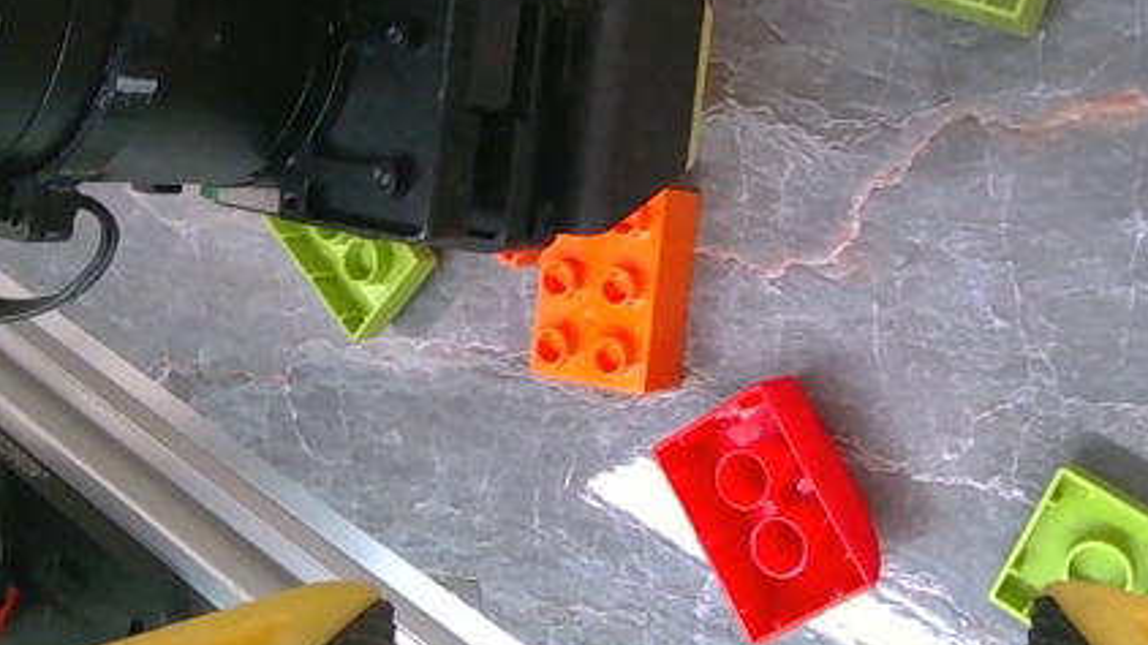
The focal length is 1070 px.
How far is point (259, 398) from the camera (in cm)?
32.1
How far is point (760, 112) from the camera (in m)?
0.26
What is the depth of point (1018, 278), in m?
0.23
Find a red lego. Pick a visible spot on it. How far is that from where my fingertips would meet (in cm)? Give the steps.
Where the fingertips would meet: at (708, 630), depth ≈ 9.3 cm
Red lego: at (768, 507), depth ≈ 23.1 cm
Ahead = object depth - fingertip depth = 23.1 - 9.3 = 13.8 cm
Right of the fingertips ≈ 1.3 cm
Down from the fingertips ≈ 2.5 cm
Total distance = √(ahead² + right² + down²) = √(13.8² + 1.3² + 2.5²) = 14.1 cm
